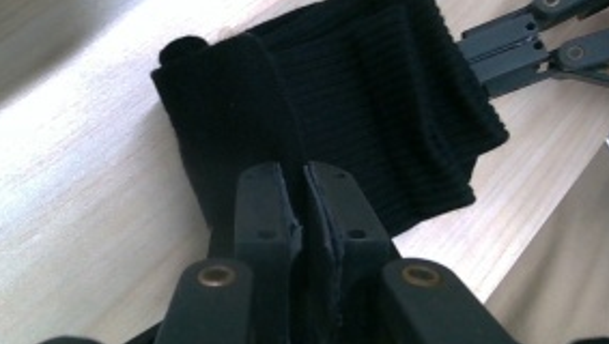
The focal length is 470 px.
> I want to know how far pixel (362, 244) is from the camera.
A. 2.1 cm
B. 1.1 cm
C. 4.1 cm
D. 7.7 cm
D.
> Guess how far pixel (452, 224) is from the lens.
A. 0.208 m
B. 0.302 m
A.
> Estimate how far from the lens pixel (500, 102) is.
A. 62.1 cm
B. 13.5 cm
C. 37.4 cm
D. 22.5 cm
D.
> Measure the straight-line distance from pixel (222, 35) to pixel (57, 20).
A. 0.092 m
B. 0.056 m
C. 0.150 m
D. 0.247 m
B.
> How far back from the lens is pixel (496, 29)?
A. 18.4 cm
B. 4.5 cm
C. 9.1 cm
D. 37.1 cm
A.
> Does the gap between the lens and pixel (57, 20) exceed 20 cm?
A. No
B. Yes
A.
